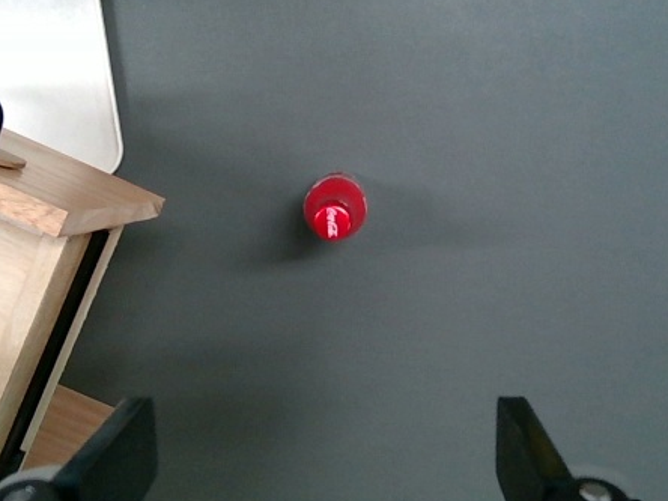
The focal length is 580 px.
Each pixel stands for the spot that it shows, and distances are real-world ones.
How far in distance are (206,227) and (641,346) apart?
48.4 cm

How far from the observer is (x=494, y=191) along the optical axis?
0.595 metres

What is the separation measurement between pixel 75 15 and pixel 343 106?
0.925 feet

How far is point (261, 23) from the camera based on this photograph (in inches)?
22.36

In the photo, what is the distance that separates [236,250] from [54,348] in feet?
0.996

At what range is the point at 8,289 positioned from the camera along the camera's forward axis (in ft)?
1.049

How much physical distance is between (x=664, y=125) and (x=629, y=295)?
0.600ft

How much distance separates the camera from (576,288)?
613 millimetres

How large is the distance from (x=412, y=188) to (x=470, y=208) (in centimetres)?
6.3

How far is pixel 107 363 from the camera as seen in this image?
640 mm

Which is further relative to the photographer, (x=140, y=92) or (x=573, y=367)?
(x=573, y=367)

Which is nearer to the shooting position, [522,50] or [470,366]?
[522,50]

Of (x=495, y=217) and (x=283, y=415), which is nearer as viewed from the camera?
(x=495, y=217)

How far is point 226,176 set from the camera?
1.964 ft

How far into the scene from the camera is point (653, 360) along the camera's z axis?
24.66 inches

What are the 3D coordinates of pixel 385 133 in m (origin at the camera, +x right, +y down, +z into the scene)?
(0.053, -0.121, 0.586)

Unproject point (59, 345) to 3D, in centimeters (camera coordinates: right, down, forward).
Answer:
(-14.8, 5.1, 32.2)

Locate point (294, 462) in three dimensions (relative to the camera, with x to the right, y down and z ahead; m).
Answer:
(-0.043, 0.233, 0.658)

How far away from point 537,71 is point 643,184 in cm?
16.4

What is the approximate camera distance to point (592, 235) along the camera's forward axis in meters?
0.601

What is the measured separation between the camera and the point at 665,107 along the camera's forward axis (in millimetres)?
574
